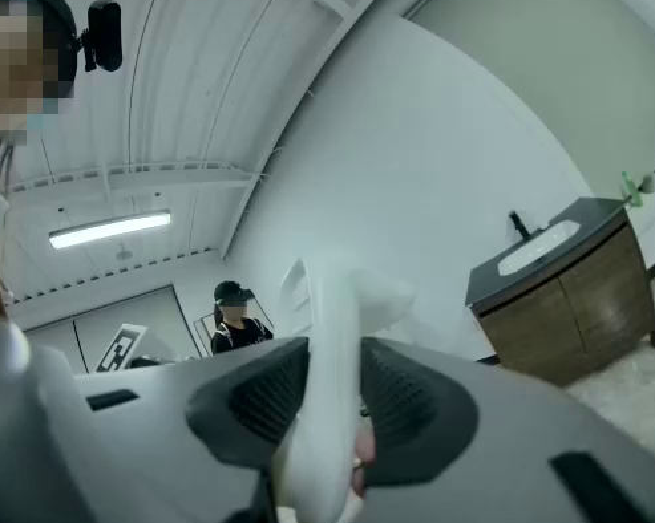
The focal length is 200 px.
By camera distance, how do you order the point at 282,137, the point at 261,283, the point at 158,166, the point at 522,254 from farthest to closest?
the point at 261,283 > the point at 282,137 > the point at 158,166 > the point at 522,254

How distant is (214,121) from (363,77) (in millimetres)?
1285

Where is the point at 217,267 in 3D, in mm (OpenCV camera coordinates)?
(-1880, 135, 3220)

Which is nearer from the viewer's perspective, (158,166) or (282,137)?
(158,166)

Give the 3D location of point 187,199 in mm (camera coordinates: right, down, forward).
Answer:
(-1610, -664, 1973)

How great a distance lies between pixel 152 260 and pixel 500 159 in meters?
3.989

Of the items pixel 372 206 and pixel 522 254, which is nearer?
pixel 522 254

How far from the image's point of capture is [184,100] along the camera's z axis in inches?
40.55

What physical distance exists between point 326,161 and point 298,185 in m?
0.413

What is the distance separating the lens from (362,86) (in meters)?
1.140

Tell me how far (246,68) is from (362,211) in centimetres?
145.9

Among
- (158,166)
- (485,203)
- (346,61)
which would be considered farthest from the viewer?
(158,166)

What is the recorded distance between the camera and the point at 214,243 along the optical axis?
3.124 metres

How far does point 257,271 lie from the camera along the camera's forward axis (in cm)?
283.0

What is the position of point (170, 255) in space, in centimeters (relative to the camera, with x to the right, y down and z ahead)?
(-241.4, -3.0, 267.4)

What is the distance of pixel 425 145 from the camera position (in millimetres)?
1022

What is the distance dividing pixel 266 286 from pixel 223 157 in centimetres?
171.7

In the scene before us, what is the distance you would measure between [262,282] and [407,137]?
248.4 cm

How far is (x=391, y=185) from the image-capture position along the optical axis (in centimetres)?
125.2

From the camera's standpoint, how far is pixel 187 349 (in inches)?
99.34

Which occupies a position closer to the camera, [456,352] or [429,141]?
[429,141]

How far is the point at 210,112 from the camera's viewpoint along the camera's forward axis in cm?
124.8

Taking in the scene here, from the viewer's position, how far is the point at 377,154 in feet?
4.090
